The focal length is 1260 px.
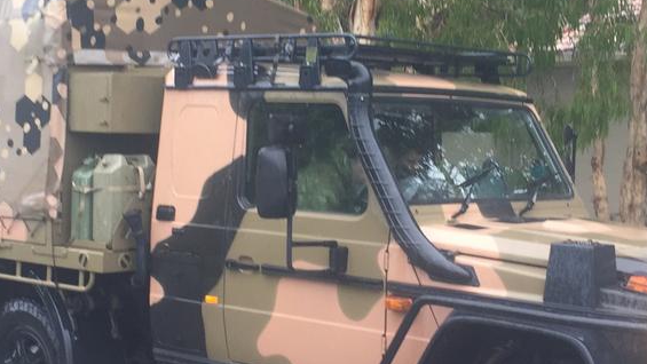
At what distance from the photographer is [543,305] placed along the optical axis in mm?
5457

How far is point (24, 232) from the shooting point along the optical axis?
24.4ft

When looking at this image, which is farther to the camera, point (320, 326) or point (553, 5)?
point (553, 5)

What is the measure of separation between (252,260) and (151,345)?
1115mm

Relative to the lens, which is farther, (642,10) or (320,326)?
(642,10)

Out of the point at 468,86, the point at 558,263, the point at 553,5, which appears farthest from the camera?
the point at 553,5

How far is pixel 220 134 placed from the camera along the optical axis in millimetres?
6787

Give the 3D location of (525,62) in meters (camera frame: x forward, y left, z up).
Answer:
(7.33, -1.16, 0.69)

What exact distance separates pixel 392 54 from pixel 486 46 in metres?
3.89

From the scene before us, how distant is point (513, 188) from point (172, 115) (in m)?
1.93

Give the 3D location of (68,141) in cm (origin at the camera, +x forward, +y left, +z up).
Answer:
(727, 148, 24)

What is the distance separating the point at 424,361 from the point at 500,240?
664 mm

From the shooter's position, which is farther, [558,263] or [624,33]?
[624,33]

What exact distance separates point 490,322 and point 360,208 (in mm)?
979

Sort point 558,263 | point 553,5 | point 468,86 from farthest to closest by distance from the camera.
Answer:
1. point 553,5
2. point 468,86
3. point 558,263

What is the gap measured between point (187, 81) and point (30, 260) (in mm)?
1472

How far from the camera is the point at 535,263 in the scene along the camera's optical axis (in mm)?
5616

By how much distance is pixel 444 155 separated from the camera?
655 cm

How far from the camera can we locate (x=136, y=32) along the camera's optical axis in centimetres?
759

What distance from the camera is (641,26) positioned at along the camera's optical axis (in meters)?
11.0

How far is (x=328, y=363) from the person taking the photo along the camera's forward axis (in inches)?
249

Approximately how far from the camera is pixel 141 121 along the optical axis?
7344mm

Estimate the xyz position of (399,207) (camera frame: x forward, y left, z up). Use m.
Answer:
(6.04, -0.36, -0.12)
